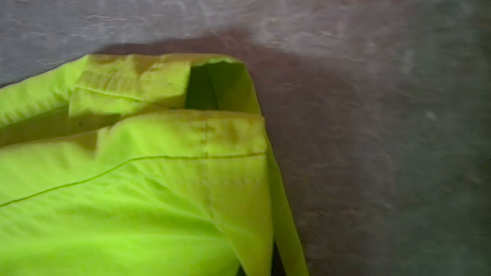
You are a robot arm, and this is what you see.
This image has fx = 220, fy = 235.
Is the green shorts located at (99,204) further left than the gripper is? Answer yes or no.
=> Yes
find the forward offset of the green shorts located at (99,204) from the fingertips along the gripper's axis
(Unit: mm)
=> 10
If I want the jaws centered on the green shorts located at (99,204) vertically in the wrist view, how far up or down do I go (mm)?
=> up: 15
